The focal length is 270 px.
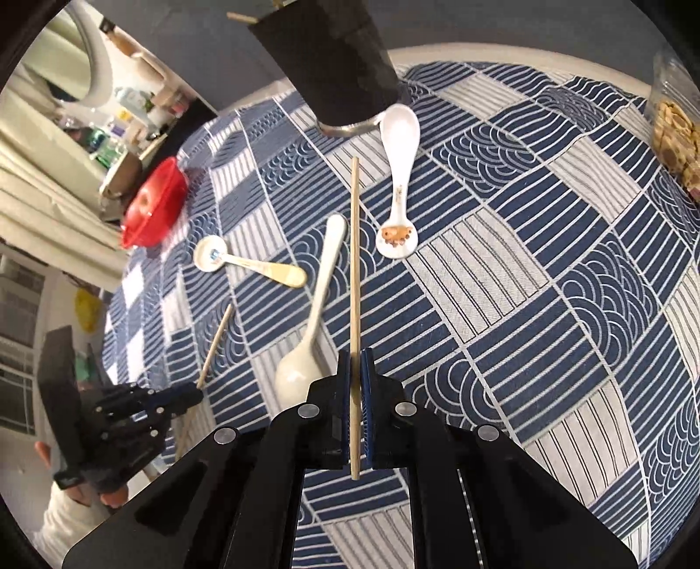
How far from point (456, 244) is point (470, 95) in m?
0.185

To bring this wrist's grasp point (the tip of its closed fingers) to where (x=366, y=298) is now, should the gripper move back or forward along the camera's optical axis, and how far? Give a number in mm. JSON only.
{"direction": "forward", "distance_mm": 55}

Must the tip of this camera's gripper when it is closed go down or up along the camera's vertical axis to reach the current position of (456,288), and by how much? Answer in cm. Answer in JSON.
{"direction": "up", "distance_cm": 3.8}

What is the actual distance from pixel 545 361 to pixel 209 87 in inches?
29.35

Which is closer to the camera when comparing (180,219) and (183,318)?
(183,318)

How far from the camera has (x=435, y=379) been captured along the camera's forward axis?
0.149 metres

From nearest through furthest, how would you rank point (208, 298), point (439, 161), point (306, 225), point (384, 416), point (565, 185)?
point (384, 416)
point (565, 185)
point (439, 161)
point (306, 225)
point (208, 298)

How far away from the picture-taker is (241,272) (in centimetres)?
24.9

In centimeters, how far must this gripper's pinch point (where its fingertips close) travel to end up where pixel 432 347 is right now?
5.6

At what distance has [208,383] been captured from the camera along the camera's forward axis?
225 millimetres

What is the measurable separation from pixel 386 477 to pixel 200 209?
1.261ft

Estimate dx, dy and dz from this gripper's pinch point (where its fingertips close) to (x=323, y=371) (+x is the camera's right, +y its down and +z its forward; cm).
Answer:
(-1.8, 1.8, 4.6)

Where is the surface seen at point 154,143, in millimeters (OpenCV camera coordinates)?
(-514, -390, 492)

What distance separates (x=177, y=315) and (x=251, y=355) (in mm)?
147

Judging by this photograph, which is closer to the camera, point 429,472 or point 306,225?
point 429,472

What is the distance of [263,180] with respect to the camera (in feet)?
0.935

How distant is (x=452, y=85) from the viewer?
21.8cm

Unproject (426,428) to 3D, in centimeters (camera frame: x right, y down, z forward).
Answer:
(2.1, 3.7, 6.4)

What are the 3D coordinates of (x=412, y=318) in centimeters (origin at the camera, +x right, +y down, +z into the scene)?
(4.0, 1.7, 16.6)

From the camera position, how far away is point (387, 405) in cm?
7.9

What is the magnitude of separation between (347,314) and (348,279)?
0.026 m

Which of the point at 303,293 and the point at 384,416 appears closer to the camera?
the point at 384,416

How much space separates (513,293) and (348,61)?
0.227m

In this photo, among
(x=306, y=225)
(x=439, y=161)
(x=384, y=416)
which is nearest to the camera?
(x=384, y=416)

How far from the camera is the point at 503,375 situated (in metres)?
0.132

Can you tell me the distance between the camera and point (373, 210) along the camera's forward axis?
205 millimetres

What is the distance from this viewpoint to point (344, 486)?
146 millimetres
